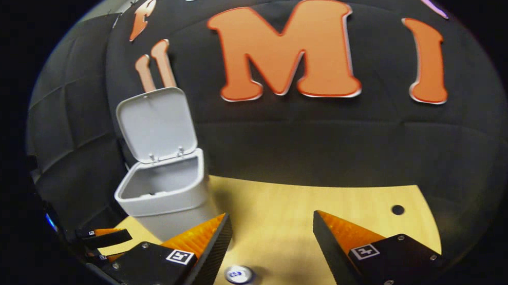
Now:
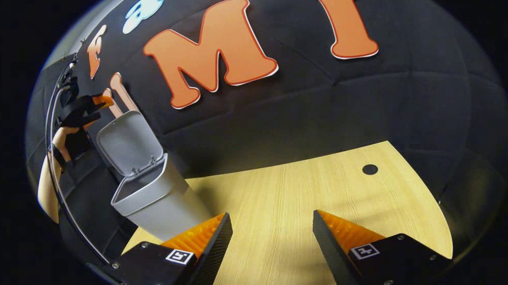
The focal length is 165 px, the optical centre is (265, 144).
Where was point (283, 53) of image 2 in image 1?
[366, 77]
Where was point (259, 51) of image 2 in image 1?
[347, 67]
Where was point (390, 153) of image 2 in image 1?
[417, 198]
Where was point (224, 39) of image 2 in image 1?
[313, 40]
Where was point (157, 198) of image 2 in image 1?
[183, 207]
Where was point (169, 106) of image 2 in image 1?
[217, 95]
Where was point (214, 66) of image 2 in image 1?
[292, 66]
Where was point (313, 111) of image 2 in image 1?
[371, 143]
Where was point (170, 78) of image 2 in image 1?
[231, 62]
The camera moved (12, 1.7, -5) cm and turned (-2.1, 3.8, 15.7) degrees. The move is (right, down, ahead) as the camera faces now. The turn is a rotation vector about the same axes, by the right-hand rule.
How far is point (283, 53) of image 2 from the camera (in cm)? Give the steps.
Match in image 1: (366, 77)
Lens distortion: too large to triangulate
Estimated depth ≈ 36.3 cm
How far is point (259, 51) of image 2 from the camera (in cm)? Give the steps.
Match in image 1: (347, 67)
Lens distortion: too large to triangulate
Estimated depth ≈ 36.3 cm
